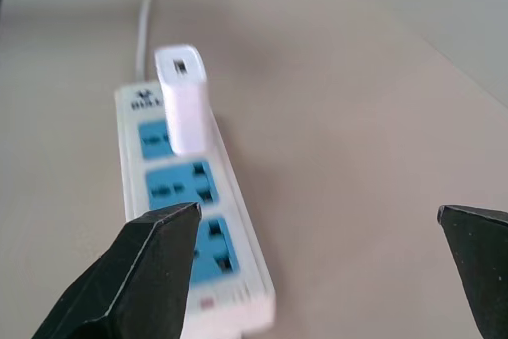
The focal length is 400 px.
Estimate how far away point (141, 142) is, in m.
0.226
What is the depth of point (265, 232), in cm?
24.0
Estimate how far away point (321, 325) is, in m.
0.202
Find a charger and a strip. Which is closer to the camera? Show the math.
Charger: at (184, 97), depth ≈ 19.5 cm
Strip: at (231, 300), depth ≈ 16.7 cm
Depths: 16.7 < 19.5
Answer: strip
